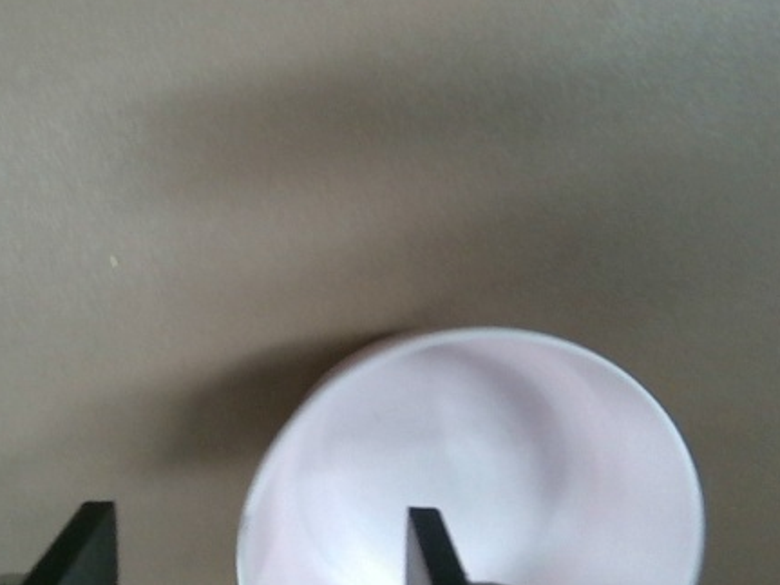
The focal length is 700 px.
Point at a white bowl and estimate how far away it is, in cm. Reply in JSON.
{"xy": [558, 471], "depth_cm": 20.3}
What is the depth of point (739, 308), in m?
0.20
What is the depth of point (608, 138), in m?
0.19
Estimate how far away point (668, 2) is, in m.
0.19
